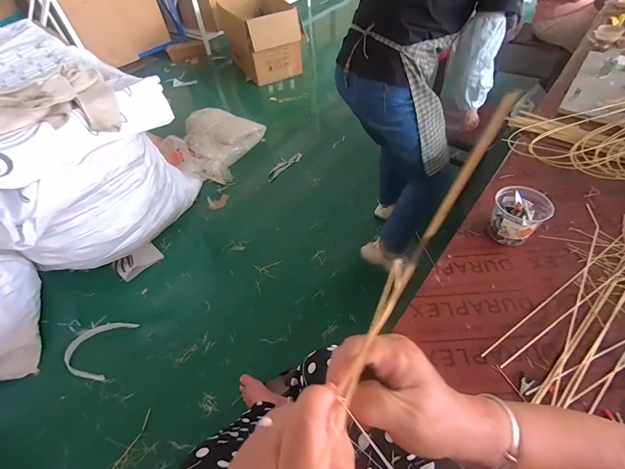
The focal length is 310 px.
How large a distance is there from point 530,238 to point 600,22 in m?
1.352

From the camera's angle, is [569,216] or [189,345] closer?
[569,216]

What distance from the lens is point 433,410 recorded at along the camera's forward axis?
0.196 m

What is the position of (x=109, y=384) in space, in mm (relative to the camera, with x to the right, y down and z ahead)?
(-835, 617, 1287)

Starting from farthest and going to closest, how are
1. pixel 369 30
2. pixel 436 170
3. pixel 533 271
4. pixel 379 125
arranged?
1. pixel 436 170
2. pixel 379 125
3. pixel 369 30
4. pixel 533 271

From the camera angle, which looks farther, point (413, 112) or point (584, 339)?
point (413, 112)

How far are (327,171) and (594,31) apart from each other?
138.7 centimetres

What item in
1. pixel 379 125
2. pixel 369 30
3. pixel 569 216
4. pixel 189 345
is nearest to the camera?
pixel 569 216

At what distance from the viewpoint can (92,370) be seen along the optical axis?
1313 mm

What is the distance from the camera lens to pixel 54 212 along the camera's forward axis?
3.968ft

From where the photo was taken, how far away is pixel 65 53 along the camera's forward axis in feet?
5.040

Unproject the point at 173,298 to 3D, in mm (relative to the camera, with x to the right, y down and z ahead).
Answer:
(-696, 322, 1576)

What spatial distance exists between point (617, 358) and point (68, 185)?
1693 mm

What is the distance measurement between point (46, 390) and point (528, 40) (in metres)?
3.272

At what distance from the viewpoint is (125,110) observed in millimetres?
1360

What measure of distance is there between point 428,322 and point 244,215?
4.761 ft

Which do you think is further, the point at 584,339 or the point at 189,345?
the point at 189,345

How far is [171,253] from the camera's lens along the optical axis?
1706mm

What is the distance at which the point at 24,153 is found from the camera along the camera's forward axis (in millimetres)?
1136

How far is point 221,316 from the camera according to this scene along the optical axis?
1.438 metres

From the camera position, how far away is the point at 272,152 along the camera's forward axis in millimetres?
2179

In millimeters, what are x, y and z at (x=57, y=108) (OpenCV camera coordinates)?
(-997, -493, 1227)

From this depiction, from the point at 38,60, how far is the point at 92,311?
4.049ft
